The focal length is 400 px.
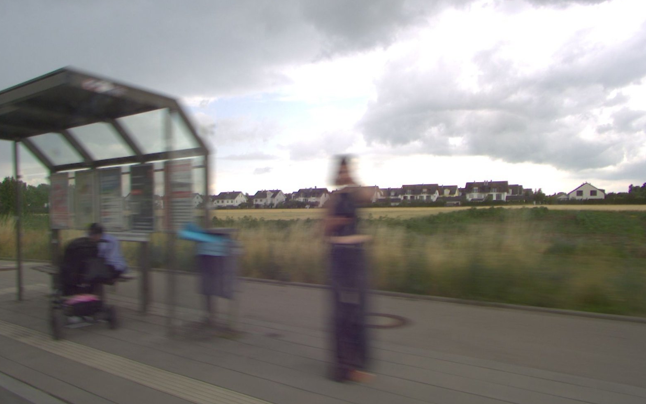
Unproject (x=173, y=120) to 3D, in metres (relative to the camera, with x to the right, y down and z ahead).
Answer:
(-1.62, -0.85, 4.34)

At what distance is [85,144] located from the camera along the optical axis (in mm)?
5792

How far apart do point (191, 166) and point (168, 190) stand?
571 millimetres

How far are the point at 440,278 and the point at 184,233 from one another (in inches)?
175

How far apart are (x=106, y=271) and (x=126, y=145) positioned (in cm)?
170

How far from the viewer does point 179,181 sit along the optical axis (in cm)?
492

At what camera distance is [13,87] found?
3.88 metres

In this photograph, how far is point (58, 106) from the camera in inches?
174

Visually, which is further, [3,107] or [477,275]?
[477,275]

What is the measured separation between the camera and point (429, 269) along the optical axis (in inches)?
267

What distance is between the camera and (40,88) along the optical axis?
360 cm

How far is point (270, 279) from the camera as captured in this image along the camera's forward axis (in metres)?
8.35

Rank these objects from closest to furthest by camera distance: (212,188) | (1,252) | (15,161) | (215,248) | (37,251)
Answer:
(215,248), (212,188), (15,161), (37,251), (1,252)

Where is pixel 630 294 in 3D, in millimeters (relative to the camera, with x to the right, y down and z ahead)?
(4012, 1172, 5454)

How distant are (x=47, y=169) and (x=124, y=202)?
87.3 inches

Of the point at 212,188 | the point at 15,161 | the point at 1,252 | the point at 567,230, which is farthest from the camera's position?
the point at 567,230

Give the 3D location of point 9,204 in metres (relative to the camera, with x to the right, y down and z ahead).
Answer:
(-52.15, 0.41, 64.89)

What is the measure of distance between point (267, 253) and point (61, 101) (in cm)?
468

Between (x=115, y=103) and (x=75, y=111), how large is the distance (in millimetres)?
621

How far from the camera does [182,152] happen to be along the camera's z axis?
5.06m

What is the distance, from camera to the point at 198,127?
461 centimetres

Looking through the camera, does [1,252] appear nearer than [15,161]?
No

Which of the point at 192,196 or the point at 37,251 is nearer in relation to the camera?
the point at 192,196
